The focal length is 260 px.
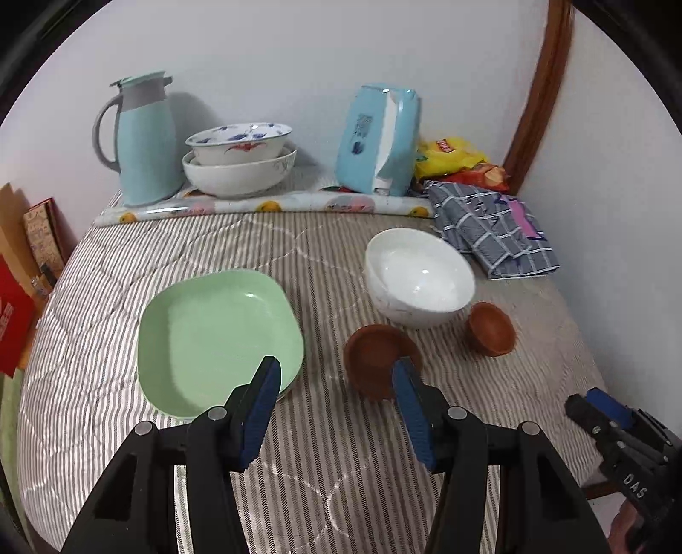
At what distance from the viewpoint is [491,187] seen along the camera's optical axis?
1.363 feet

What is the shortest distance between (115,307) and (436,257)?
397mm

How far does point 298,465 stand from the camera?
17.7 cm

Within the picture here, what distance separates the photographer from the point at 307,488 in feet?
0.543

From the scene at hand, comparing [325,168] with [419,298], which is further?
[325,168]

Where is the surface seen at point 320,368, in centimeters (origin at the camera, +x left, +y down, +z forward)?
(1.5, 6.7, 23.6)

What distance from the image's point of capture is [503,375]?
256 millimetres

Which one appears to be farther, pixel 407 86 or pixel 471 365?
pixel 407 86

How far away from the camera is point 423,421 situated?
0.075m

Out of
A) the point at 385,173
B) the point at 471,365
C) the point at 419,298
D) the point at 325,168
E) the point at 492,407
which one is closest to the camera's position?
the point at 492,407

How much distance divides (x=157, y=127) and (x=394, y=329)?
1.510 feet

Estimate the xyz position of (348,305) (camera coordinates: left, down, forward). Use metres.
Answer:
(-0.012, 0.010, 0.289)

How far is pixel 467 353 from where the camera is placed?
0.268 m

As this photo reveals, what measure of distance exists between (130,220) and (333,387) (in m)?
0.403

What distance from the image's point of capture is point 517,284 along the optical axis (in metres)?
0.371

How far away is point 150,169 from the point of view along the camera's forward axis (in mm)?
316

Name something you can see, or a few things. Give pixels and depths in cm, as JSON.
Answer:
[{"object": "small brown bowl", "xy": [380, 358], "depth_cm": 24.0}, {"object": "green plate", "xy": [213, 337], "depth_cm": 22.6}]

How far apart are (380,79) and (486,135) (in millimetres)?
319
